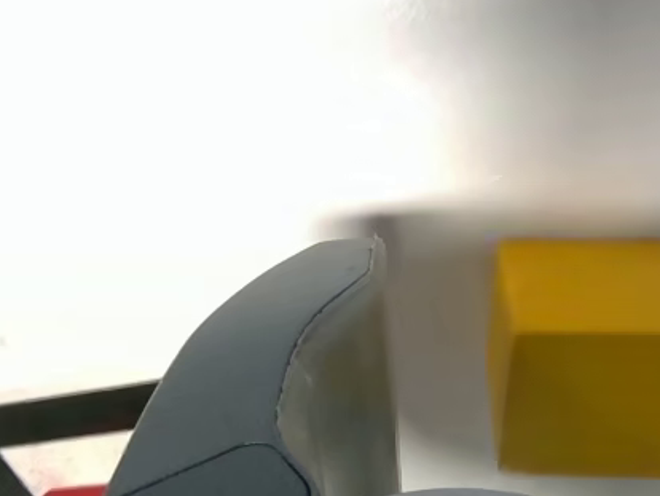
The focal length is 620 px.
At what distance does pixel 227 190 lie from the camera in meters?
0.157

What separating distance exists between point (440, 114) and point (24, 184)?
0.105m

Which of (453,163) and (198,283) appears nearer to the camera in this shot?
(453,163)

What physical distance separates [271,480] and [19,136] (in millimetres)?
123

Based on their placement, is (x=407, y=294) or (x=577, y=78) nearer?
(x=577, y=78)

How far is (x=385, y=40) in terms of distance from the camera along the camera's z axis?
135mm

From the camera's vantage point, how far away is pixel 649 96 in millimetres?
132

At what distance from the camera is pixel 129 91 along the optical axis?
5.84 inches

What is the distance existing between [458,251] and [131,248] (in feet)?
0.280

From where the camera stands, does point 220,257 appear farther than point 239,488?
Yes

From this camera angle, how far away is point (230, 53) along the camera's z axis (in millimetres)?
141

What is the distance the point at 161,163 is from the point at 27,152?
0.110 feet

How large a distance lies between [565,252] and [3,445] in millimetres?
192

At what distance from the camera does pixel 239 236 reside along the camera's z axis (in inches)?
6.39

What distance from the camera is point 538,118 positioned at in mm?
137

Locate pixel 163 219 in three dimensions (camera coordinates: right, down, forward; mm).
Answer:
(-42, -7, 163)

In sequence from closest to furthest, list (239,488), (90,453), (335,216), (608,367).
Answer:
(239,488)
(608,367)
(335,216)
(90,453)

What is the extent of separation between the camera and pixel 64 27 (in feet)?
0.472

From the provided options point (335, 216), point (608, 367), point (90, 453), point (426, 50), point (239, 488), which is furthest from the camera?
point (90, 453)

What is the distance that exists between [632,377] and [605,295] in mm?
18

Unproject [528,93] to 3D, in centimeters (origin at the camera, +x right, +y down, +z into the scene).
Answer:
(4.3, -3.4, 13.5)

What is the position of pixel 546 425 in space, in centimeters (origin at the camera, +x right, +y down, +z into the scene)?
(4.4, 3.6, 12.0)

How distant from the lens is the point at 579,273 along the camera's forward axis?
13.1 cm
